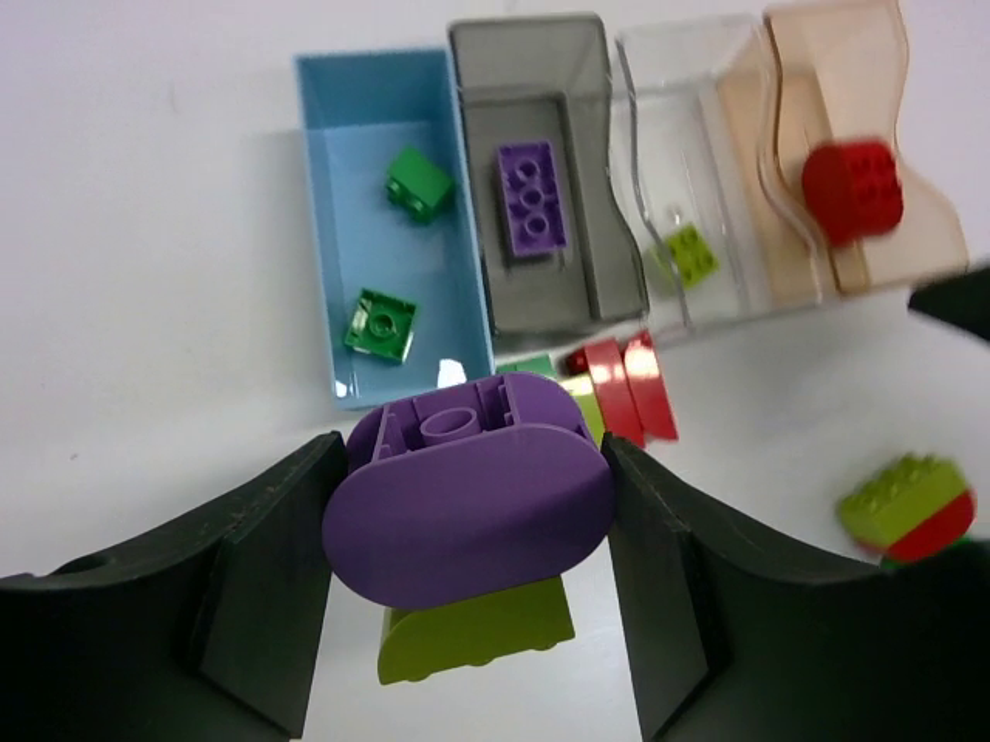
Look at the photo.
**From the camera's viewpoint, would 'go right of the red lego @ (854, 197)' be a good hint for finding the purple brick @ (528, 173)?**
No.

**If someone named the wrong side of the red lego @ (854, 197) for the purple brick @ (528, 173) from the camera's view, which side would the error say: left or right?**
Right.

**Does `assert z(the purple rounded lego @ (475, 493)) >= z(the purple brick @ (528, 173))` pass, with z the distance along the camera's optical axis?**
No.

